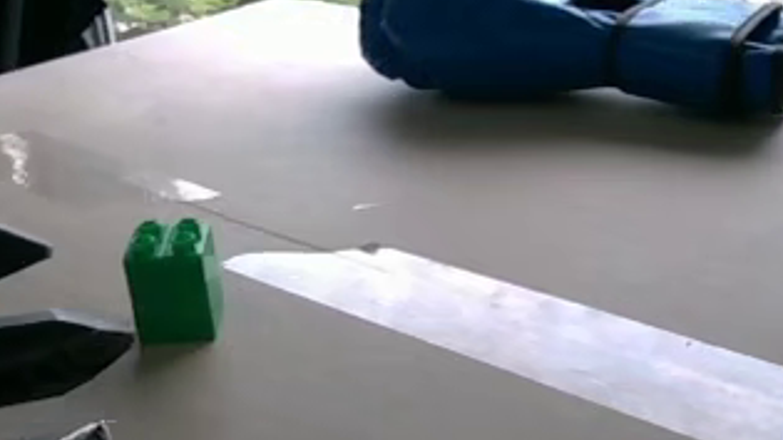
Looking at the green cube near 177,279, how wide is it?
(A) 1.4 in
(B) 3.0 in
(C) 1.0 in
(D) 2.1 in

A

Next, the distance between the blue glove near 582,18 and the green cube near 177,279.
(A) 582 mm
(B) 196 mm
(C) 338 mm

C

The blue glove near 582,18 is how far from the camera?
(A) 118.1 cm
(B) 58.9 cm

B

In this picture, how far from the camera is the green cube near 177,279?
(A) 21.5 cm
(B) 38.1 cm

B

